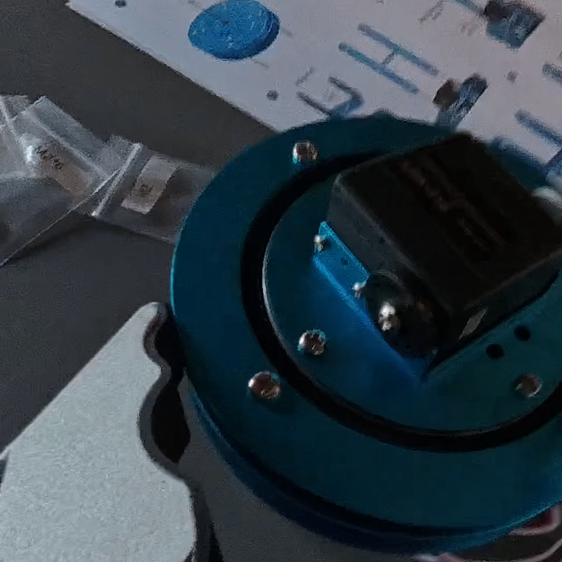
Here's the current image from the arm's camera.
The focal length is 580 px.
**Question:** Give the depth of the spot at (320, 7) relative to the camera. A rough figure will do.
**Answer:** 33 centimetres, roughly.

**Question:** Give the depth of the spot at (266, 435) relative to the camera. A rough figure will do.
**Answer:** About 12 centimetres.

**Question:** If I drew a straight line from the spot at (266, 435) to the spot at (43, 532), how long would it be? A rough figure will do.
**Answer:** approx 5 centimetres

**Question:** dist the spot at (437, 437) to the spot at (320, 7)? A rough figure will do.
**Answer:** Estimated: 27 centimetres.

